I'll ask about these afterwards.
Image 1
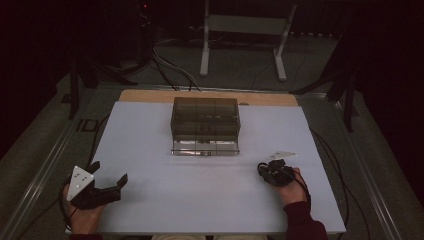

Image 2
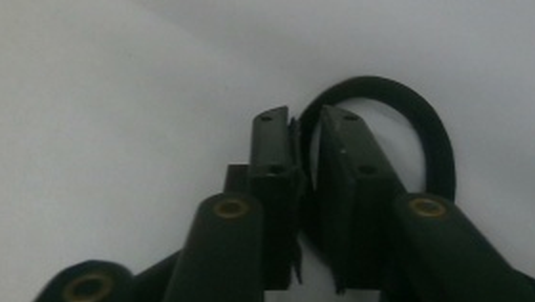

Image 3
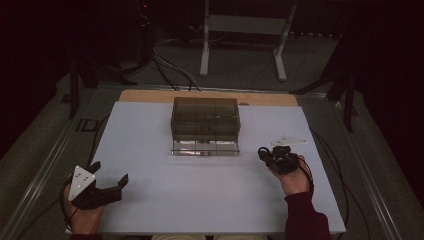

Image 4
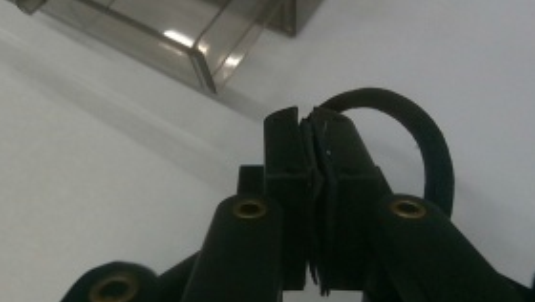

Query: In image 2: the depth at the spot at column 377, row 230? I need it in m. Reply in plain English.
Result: 0.075 m or so.
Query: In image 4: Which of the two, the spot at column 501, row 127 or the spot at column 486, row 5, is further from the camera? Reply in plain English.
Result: The spot at column 486, row 5 is further away.
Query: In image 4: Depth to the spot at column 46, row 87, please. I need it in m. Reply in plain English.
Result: Close to 0.228 m.
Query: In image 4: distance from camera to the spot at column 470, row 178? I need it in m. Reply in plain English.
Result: Somewhere near 0.194 m.
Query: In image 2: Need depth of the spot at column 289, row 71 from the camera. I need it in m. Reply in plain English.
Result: 0.126 m from the camera.
